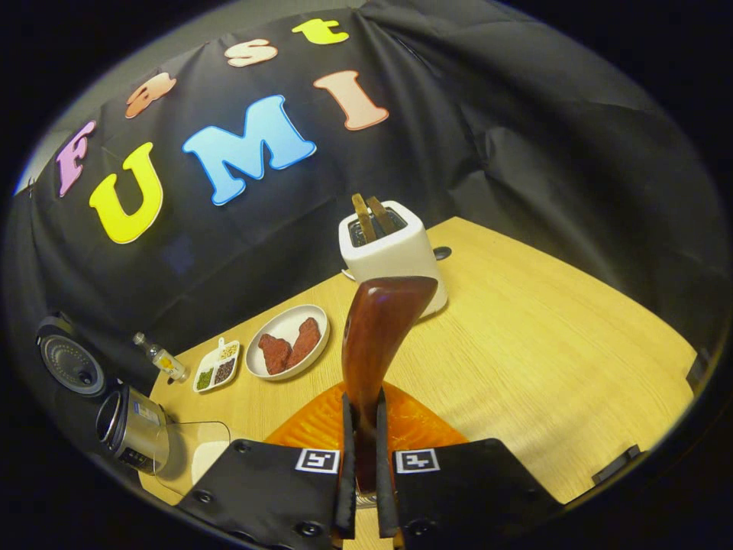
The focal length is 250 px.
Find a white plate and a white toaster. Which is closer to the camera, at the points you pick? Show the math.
White plate: at (280, 327), depth ≈ 52.4 cm
White toaster: at (395, 257), depth ≈ 31.7 cm
Compare the depths: 31.7 < 52.4
Closer: white toaster
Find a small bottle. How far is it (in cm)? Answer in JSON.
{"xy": [165, 361], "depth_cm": 45.6}
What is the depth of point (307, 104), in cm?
57.8
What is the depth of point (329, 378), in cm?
35.8
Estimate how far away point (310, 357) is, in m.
0.386
